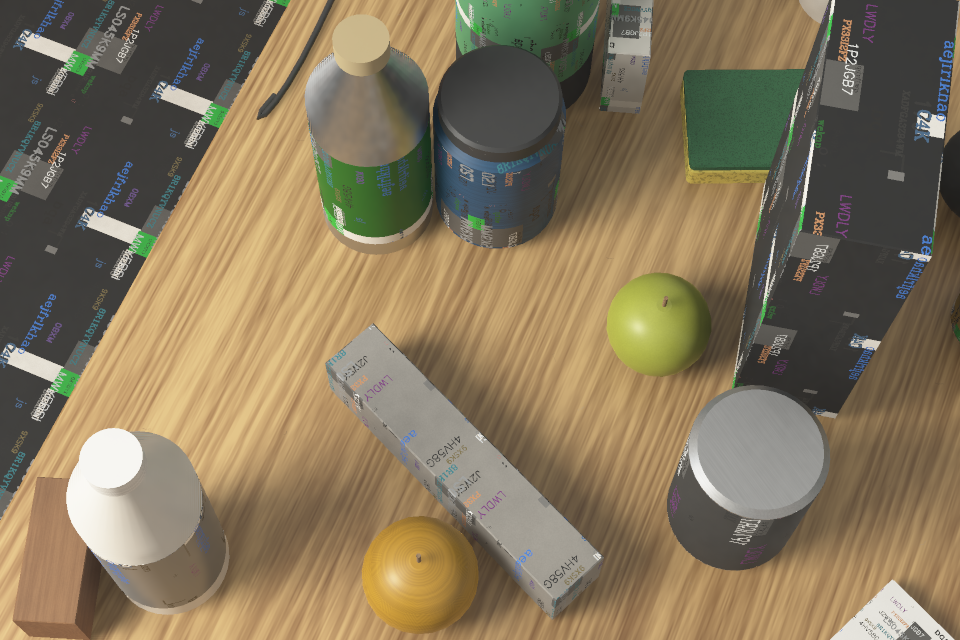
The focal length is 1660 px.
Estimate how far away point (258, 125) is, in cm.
106.4
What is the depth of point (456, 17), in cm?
102.0
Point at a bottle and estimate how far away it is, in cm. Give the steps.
Pixel: (148, 520)
Edges: (94, 554), (200, 484)
Size in the image = √((200 − 94)² + (554 − 484)²) = 127 px
Physical size ≈ 6.2 cm
Depth = focal length × physical size ÷ size in the image = 1660 × 6.2 ÷ 127 = 81.0 cm
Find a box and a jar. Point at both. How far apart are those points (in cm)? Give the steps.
Box: pixel (464, 471), depth ≈ 92.7 cm
Jar: pixel (498, 146), depth ≈ 91.9 cm
Offset across the image ≈ 18.2 cm
Depth offset = 92.7 − 91.9 = 0.8 cm
Distance = √(offset across the image² + depth offset²) = √(18.2² + 0.8²) = 18.2 cm
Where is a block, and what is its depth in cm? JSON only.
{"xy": [56, 570], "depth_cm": 90.7}
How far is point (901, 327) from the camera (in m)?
1.01
